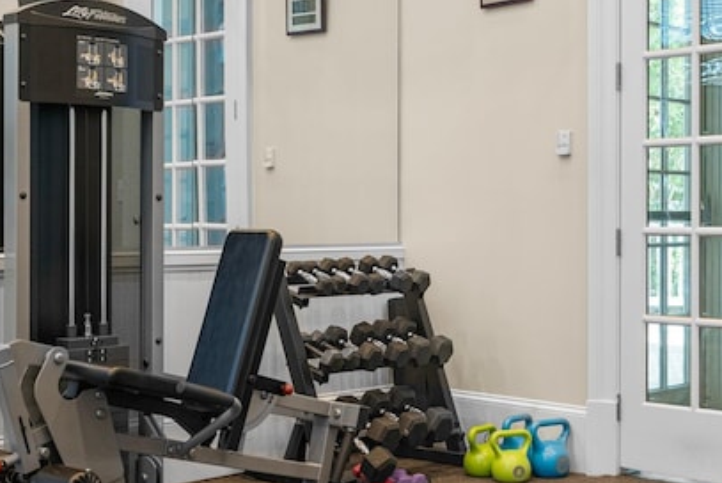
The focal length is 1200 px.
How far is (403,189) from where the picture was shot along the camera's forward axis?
222 inches

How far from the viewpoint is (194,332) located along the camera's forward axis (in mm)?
4752

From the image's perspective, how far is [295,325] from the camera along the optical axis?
4.73 metres

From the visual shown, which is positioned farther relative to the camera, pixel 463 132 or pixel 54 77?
pixel 463 132

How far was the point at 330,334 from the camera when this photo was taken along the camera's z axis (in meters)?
4.87

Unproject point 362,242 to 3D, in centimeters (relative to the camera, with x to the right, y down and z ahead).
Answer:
(1, 0, 561)

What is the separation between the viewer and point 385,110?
573cm

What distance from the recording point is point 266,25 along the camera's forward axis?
18.7 feet

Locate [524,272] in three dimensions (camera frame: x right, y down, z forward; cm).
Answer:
(70, 13, 513)

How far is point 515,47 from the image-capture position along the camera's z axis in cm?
515

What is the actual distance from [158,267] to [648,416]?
1.99 metres

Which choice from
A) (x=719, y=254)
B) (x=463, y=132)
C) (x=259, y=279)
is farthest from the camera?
(x=463, y=132)

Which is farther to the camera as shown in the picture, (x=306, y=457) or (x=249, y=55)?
(x=249, y=55)

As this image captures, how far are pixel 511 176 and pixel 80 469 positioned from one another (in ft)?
8.13

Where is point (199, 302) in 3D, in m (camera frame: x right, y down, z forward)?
(-0.64, 0.24, 4.78)

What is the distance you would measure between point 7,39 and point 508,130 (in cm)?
221

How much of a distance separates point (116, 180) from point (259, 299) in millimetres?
717

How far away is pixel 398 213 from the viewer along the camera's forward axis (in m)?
5.67

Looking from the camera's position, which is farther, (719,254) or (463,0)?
(463,0)

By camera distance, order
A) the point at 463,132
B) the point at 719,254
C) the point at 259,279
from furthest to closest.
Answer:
the point at 463,132 → the point at 719,254 → the point at 259,279

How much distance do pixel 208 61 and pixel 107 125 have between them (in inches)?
54.8

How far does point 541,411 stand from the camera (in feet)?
16.5

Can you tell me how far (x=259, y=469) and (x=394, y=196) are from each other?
2.10 m
